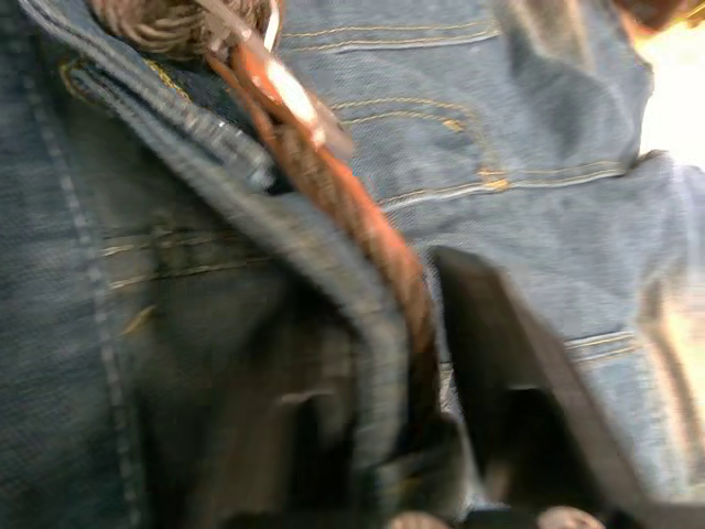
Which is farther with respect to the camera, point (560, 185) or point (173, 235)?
point (560, 185)

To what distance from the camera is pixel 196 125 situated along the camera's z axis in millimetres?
83

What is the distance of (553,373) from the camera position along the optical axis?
0.06 m

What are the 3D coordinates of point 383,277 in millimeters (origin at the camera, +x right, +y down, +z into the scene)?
(6, 2, 75)

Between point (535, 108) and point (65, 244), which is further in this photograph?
point (535, 108)

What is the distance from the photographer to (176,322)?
96 mm

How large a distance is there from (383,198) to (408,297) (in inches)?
3.32

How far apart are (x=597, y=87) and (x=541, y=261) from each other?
12.6cm

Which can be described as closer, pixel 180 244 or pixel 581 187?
pixel 180 244

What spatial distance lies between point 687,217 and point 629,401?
136 mm

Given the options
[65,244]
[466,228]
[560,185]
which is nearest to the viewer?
[65,244]

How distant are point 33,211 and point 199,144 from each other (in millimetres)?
40

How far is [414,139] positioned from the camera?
172mm

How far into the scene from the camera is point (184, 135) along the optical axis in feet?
0.28

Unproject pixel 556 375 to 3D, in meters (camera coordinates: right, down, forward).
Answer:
(0.030, 0.016, 0.062)

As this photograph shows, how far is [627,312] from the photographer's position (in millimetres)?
226

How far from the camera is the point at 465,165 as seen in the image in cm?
18.9

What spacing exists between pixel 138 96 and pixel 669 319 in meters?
0.29

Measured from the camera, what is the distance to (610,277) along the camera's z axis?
228 millimetres

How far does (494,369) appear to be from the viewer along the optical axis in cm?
6.3

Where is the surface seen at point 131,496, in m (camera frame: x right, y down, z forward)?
(-0.043, 0.045, 0.084)

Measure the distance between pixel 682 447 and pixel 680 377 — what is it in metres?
0.04

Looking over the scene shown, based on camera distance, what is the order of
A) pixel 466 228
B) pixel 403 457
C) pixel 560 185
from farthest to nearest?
pixel 560 185, pixel 466 228, pixel 403 457
